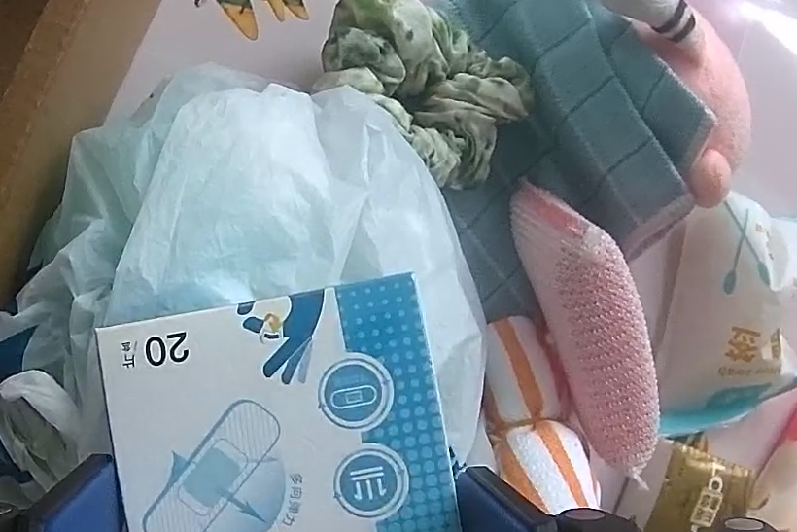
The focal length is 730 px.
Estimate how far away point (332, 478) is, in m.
0.134
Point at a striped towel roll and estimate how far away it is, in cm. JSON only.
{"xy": [540, 438], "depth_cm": 24.2}
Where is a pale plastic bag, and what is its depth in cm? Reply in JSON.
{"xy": [278, 204], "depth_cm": 17.5}
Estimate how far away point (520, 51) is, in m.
0.273
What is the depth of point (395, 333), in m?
0.139
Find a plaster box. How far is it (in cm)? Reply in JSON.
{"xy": [288, 477], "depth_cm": 13.4}
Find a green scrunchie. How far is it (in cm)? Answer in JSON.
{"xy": [424, 88], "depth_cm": 26.1}
